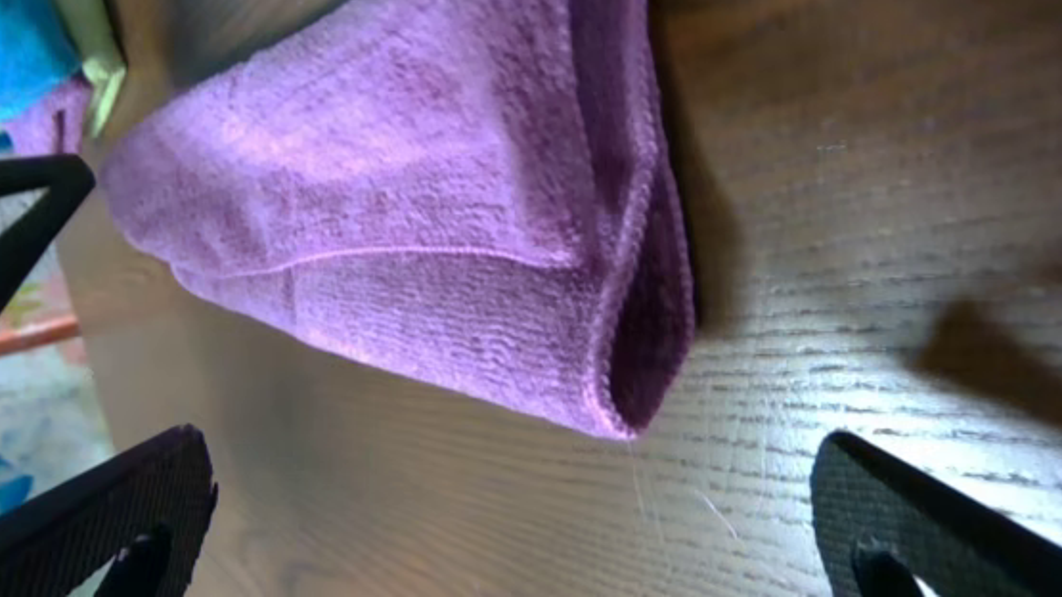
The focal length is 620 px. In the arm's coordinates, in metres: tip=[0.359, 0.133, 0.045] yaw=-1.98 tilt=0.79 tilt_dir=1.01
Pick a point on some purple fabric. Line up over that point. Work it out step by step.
Purple fabric: at (398, 188)
Spot straight below the gripper: (615, 406)
Gap right in the picture ~ -0.080 m
Gap up in the picture ~ 0.025 m
Picture right, in the arm's axes = (cos(yaw), sin(yaw)) = (cos(-1.98), sin(-1.98)) = (-0.398, -0.917)
Picture up, in the arm's axes = (-sin(yaw), cos(yaw)) = (0.917, -0.398)
Move = gap right * picture right + gap up * picture up = -0.080 * (-0.398, -0.917) + 0.025 * (0.917, -0.398) = (0.055, 0.063) m
New position = tip + move = (0.359, 0.133) + (0.055, 0.063) = (0.414, 0.196) m
Length of the move = sqrt(0.055**2 + 0.063**2) = 0.084 m
Lined up to begin with (within 0.02 m)? 0.084 >= 0.02, so no
